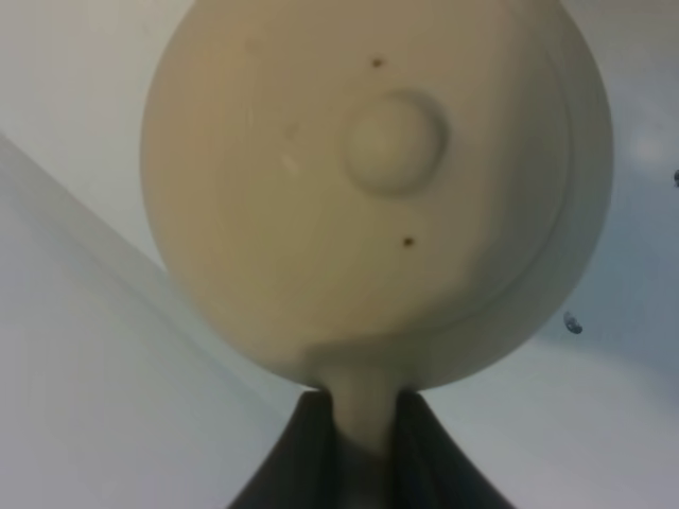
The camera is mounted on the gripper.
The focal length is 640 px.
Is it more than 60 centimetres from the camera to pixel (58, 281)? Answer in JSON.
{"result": false}
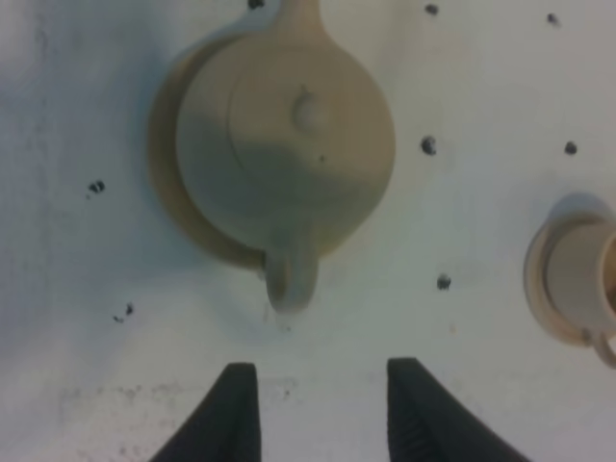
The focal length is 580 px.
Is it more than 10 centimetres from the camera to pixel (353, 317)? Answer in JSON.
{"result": true}
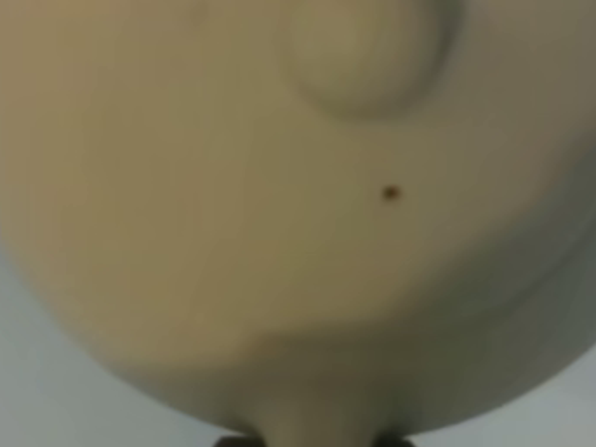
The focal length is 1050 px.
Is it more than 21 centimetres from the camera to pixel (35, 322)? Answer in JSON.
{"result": true}
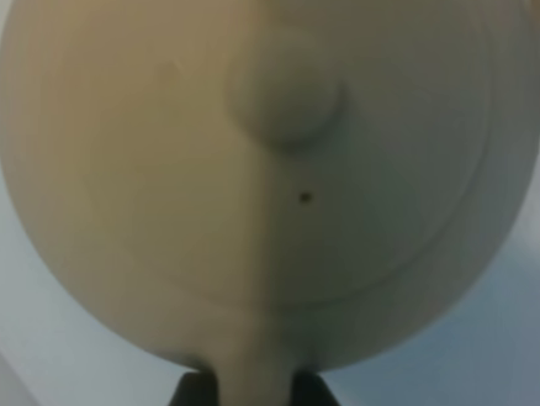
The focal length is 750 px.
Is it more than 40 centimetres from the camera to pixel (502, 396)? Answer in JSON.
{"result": false}
